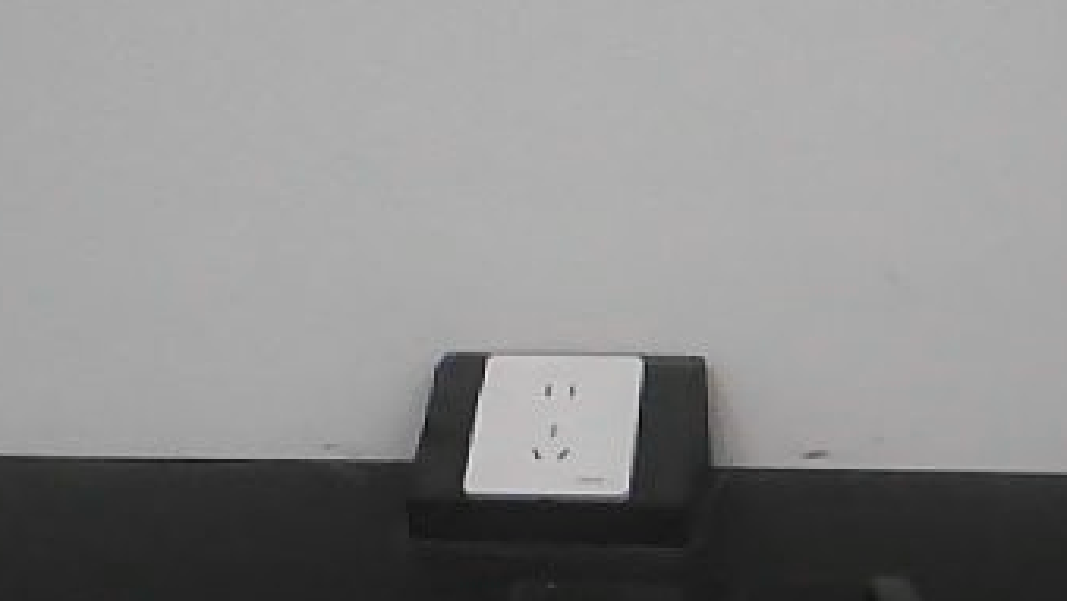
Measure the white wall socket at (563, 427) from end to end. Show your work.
True size ≈ 8.6 cm
Endpoints: (473, 427), (637, 427)
Apparent size = 637 - 473 = 164 px
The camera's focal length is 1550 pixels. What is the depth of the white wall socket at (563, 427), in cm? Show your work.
Distance from the camera = focal length * true size / apparent size = 1550 * 8.6 / 164 = 81.3 cm
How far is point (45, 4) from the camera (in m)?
0.822
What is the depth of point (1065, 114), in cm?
78.2
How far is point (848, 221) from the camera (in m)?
0.814
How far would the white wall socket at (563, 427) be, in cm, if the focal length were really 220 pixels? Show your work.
Distance from the camera = focal length * true size / apparent size = 220 * 8.6 / 164 = 11.5 cm
